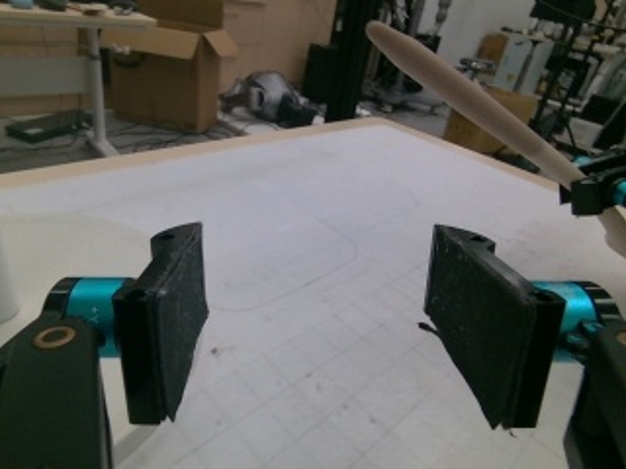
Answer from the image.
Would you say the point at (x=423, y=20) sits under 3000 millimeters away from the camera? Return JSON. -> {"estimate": false}
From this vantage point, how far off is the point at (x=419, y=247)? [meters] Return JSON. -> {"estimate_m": 0.370}
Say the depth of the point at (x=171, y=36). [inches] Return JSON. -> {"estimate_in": 79.6}
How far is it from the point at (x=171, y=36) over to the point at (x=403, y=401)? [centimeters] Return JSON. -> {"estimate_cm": 221.6}
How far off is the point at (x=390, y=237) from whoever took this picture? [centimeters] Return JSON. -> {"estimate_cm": 37.6}
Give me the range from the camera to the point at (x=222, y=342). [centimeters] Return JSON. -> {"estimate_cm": 23.7}
